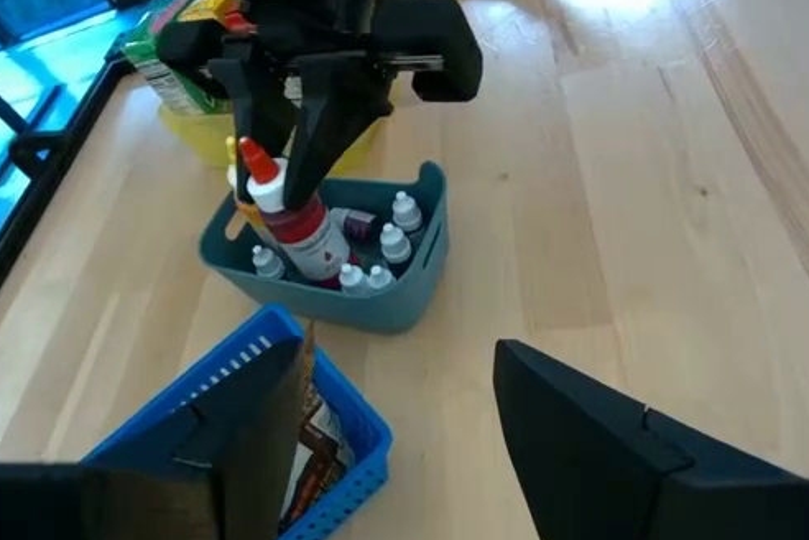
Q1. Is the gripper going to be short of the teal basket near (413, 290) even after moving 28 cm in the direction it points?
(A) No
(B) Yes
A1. (A) No

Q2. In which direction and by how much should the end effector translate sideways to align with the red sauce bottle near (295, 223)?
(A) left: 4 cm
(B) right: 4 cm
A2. (A) left: 4 cm

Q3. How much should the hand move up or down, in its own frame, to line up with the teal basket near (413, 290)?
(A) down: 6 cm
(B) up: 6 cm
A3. (A) down: 6 cm

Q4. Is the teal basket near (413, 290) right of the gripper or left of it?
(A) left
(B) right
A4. (B) right

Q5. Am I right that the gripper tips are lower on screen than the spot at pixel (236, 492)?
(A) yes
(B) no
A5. (B) no

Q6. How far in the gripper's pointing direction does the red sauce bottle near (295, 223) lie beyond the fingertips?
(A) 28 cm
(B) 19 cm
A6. (B) 19 cm

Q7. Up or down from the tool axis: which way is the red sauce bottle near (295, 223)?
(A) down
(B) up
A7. (A) down

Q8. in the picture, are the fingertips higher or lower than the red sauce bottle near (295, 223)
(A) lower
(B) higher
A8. (A) lower

